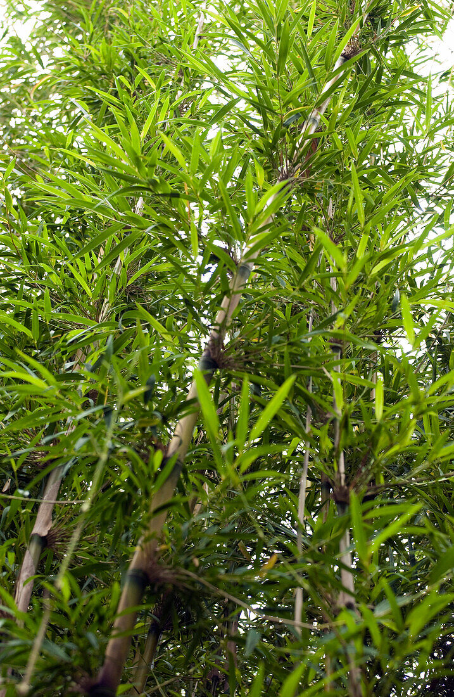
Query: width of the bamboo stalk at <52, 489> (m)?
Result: roughly 0.03m
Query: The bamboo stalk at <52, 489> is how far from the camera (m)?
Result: roughly 2.34m
